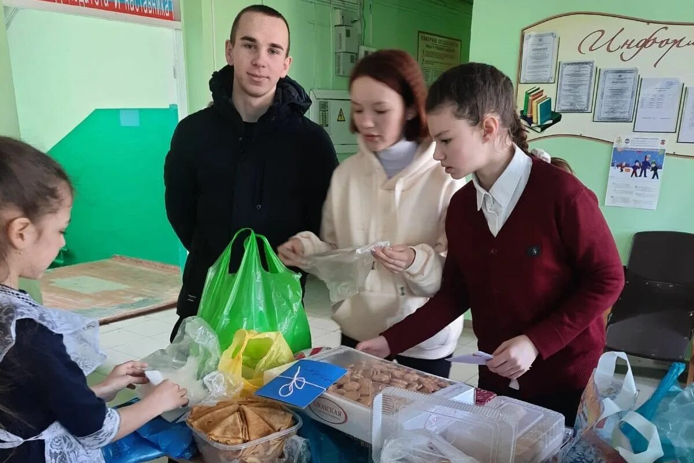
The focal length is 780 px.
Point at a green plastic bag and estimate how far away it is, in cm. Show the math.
Position in the image: (254, 296)
Edges: (212, 266), (310, 336)
Span in pixels = √((310 - 212)² + (336 - 266)²) = 120 px
Actual span ≈ 29.1 cm
Depth = focal length × actual span / span in pixels = 780 × 29.1 / 120 = 189.2 cm
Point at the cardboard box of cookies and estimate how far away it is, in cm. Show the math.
Position in the image: (367, 386)
Edges: (304, 410), (473, 388)
Span in pixels = √((473 - 304)² + (410 - 388)²) = 170 px
Actual span ≈ 33.9 cm
Depth = focal length × actual span / span in pixels = 780 × 33.9 / 170 = 155.5 cm
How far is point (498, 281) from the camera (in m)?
1.741
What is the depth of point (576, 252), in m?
1.648
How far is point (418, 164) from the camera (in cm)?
191.5
